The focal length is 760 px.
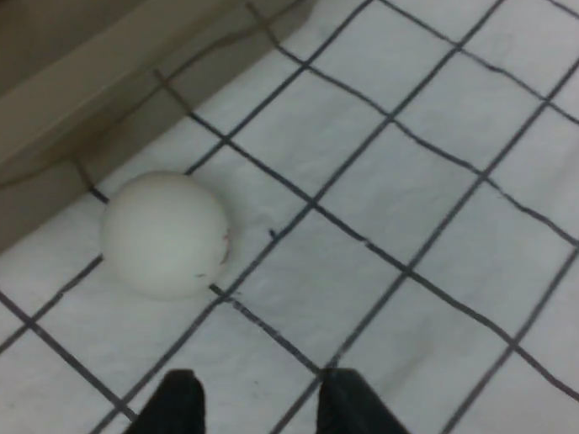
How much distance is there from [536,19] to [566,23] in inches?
0.49

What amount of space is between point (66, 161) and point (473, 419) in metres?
0.145

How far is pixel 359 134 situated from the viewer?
0.285 meters

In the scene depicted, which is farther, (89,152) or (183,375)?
(89,152)

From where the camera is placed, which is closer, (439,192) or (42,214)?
(42,214)

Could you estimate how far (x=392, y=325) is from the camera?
0.814 ft

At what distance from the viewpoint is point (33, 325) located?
234 millimetres

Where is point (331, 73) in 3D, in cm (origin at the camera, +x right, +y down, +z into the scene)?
(1.6, -5.6, 29.8)

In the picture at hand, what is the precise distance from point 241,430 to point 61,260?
0.081 metres

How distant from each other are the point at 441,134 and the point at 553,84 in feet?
0.177

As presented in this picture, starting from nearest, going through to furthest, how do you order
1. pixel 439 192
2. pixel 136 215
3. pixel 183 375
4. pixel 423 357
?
pixel 183 375 → pixel 136 215 → pixel 423 357 → pixel 439 192

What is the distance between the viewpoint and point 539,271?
0.264m

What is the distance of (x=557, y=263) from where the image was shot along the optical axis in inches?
10.48

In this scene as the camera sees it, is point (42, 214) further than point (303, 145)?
No

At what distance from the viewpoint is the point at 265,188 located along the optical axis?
269 millimetres

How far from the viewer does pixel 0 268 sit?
0.243 meters

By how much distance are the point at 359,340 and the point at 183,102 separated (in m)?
0.099

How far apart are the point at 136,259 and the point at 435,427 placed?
104mm

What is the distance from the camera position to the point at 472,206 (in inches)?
10.80

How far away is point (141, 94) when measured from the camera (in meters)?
0.222

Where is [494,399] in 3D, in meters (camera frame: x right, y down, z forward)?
(0.064, 0.057, 0.239)

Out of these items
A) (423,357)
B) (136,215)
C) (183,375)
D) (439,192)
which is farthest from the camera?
(439,192)

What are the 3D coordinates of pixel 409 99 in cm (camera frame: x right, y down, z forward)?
(4.6, -4.5, 29.6)
